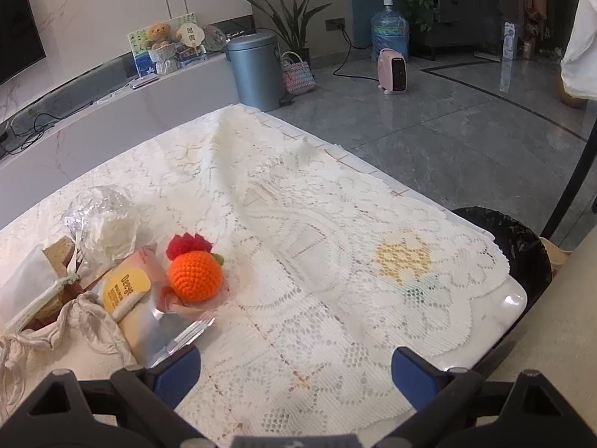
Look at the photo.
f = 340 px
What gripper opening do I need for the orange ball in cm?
Maybe 4 centimeters.
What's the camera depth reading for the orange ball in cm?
The camera is 23 centimeters from the orange ball.
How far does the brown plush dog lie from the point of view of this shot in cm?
Looks like 128 centimeters.
